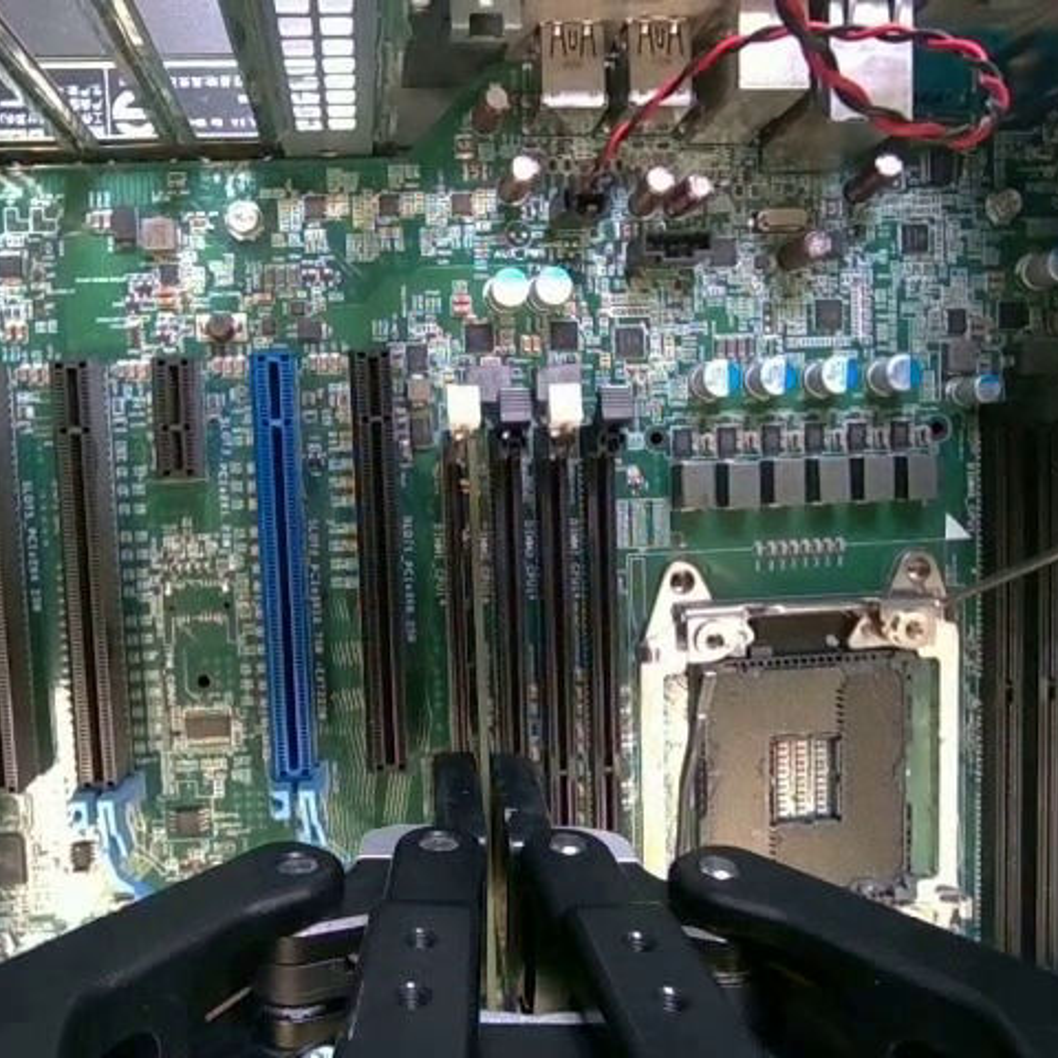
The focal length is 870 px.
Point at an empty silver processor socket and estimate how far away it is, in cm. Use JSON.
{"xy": [801, 739], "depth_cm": 20.0}
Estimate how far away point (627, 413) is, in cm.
17.3
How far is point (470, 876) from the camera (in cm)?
10.3
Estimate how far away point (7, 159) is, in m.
0.183
